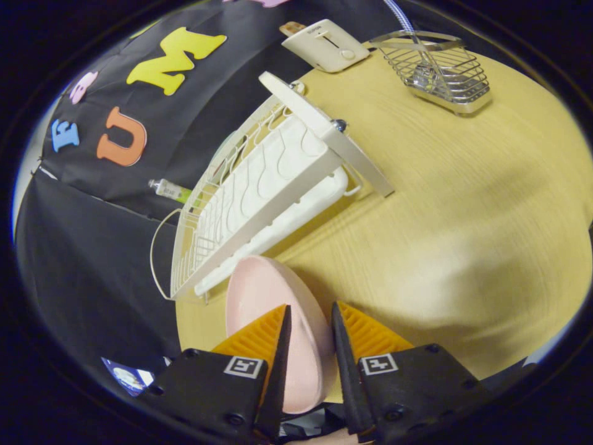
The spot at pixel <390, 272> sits 5.0 inches from the camera.
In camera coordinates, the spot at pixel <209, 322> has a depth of 13.0 inches.
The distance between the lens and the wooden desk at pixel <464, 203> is 3.9 inches.
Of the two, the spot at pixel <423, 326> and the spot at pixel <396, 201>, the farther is the spot at pixel <396, 201>.
